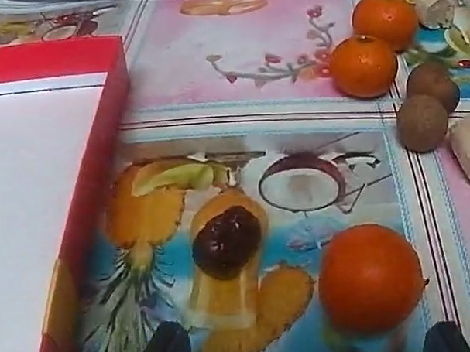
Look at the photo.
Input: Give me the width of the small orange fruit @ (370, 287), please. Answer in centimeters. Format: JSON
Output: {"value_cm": 3.1}
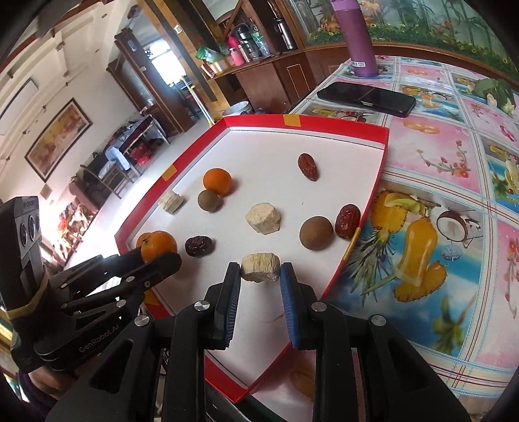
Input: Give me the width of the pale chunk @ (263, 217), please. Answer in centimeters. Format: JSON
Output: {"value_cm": 2.9}
